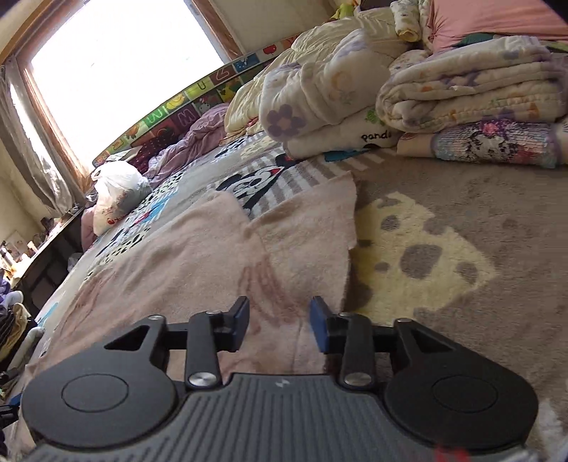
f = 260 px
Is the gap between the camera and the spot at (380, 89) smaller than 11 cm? No.
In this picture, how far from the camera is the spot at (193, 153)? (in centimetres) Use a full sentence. In camera coordinates, the spot at (193, 153) has a depth of 121.2 cm.
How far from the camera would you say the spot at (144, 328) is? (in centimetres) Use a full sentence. The estimated depth of the spot at (144, 328) from the camera is 7.9 cm.
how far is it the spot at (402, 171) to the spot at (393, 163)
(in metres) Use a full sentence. The distance from the spot at (402, 171) to the spot at (393, 163) is 0.028 m.
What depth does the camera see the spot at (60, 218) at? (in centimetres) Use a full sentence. The spot at (60, 218) is at a depth of 147.6 cm.
